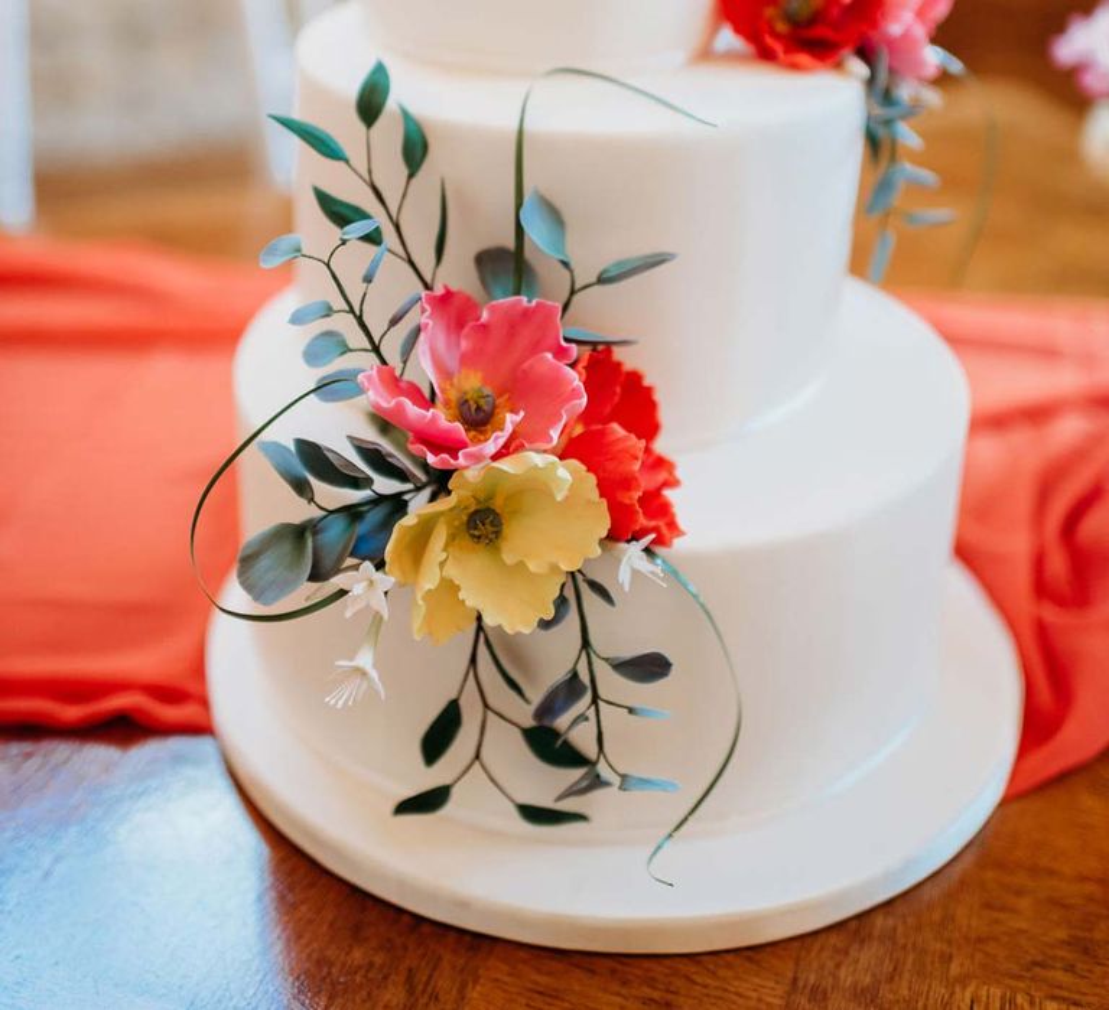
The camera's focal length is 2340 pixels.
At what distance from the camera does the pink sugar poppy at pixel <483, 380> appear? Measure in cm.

Roughly 77.9 centimetres.

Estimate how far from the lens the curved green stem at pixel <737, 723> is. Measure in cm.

Approximately 84.1 centimetres.

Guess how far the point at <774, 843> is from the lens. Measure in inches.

Approximately 34.7 inches.

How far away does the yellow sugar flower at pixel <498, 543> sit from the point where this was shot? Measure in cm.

76.6 centimetres, roughly.

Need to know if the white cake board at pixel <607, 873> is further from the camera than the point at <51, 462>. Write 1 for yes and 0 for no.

0

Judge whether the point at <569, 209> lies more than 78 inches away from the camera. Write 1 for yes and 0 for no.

0

